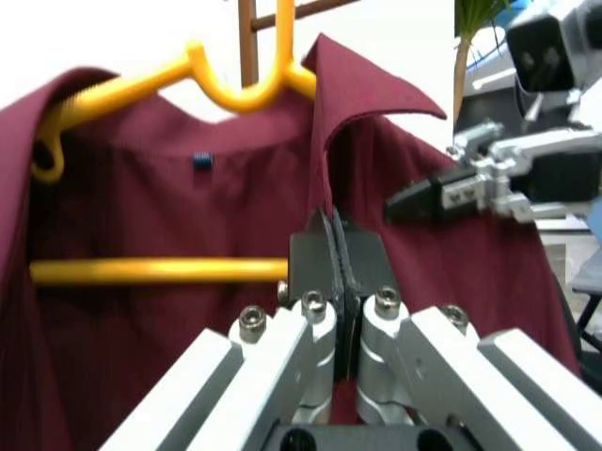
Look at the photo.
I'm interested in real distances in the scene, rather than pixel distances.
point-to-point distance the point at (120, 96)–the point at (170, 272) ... 8.0 cm
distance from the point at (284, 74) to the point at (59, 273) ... 15.6 cm
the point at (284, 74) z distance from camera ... 18.5 cm
